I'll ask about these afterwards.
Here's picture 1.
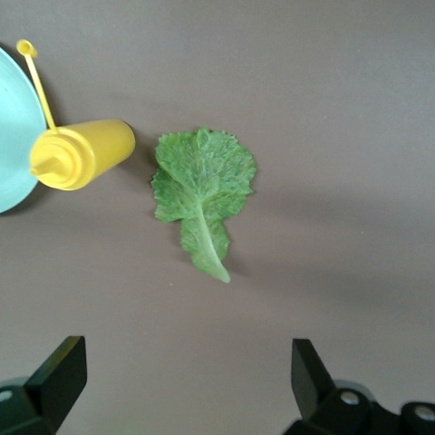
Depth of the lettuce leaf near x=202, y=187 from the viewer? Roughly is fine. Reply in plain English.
Close to 39 cm.
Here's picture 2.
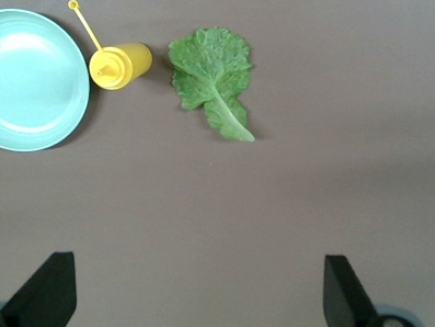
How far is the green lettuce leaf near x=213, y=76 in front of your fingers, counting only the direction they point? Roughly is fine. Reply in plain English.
About 43 cm.
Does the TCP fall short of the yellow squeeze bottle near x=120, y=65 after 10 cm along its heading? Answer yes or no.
yes
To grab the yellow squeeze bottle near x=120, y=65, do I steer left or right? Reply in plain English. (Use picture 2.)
It's left for the yellow squeeze bottle near x=120, y=65.
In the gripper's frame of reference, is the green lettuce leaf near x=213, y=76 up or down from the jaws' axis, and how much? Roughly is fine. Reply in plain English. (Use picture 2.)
Approximately 6 cm up.
